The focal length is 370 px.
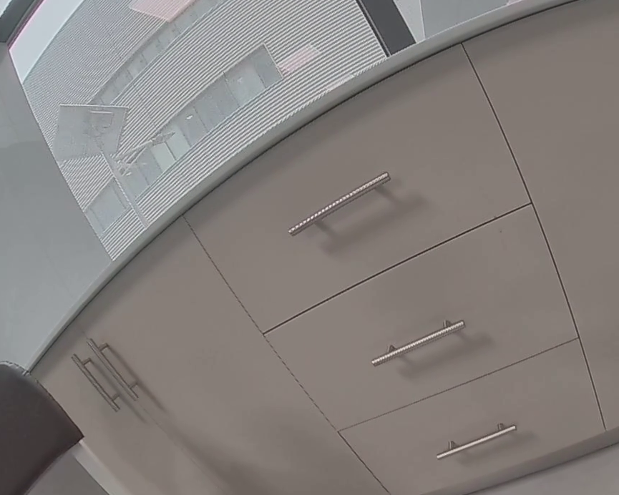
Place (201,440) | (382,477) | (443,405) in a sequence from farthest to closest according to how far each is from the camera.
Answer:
(201,440) → (382,477) → (443,405)

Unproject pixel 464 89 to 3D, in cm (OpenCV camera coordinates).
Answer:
(17.4, -20.2, 42.5)

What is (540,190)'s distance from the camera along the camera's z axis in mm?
419

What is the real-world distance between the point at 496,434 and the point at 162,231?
2.110 ft

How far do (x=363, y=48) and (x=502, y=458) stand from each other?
1040 millimetres

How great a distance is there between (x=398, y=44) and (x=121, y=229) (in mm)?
1081

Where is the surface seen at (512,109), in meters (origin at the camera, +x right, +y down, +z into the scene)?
(0.233, -0.182, 0.412)

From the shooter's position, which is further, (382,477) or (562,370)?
(382,477)

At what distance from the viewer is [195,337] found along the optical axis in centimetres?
65.2

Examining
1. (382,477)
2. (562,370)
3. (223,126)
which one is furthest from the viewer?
(223,126)

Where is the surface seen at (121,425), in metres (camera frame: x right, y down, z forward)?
(-0.465, 0.378, 0.800)

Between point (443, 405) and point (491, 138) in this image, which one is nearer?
point (491, 138)

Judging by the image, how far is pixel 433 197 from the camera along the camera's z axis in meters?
0.47

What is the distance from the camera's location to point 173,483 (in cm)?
81.5

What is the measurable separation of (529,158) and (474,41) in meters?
0.16

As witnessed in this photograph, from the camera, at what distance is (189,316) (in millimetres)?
643

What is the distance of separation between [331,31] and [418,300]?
0.82 meters

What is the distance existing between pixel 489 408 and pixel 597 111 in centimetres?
47.8

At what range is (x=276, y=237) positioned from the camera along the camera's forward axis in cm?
55.4

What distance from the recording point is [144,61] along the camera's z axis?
115.9 centimetres

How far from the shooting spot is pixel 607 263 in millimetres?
404

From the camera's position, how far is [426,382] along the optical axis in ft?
1.77

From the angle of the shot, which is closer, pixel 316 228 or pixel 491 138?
pixel 491 138
